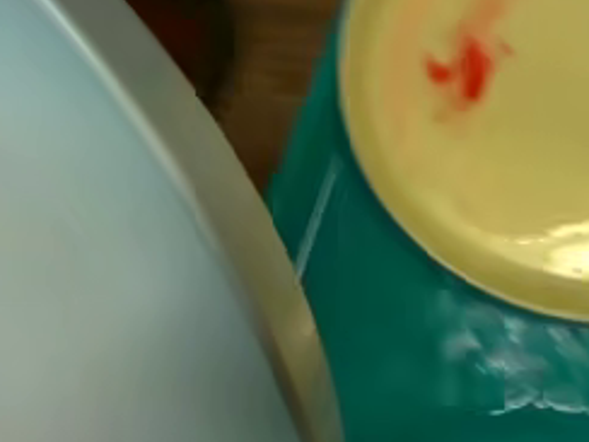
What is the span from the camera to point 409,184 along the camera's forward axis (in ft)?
0.953

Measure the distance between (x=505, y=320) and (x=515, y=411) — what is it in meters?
0.032

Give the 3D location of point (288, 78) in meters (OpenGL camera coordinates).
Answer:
(-0.002, 0.057, -0.313)

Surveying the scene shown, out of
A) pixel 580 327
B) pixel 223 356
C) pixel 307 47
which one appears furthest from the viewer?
pixel 307 47

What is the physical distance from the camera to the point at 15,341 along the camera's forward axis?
10.9 cm

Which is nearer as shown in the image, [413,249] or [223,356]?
[223,356]

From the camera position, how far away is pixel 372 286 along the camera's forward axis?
0.950ft

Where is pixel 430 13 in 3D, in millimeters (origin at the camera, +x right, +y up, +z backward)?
(53, 80, -300)

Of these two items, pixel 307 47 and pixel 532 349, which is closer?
pixel 532 349

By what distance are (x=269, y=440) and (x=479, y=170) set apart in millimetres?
209

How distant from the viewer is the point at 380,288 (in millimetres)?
289

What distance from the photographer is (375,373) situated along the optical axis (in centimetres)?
28.4

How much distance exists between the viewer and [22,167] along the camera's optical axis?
0.098m

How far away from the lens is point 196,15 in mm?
313

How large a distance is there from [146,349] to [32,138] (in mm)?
29

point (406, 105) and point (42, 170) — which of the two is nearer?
point (42, 170)

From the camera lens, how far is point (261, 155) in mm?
307

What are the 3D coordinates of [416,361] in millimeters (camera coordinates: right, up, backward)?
(45, -51, -282)

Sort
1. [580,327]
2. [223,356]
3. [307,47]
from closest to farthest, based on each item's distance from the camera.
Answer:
[223,356], [580,327], [307,47]

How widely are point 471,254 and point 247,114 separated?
0.341 ft

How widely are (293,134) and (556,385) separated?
0.133 metres

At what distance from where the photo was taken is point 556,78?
0.289m

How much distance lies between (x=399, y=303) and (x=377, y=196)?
1.60 inches
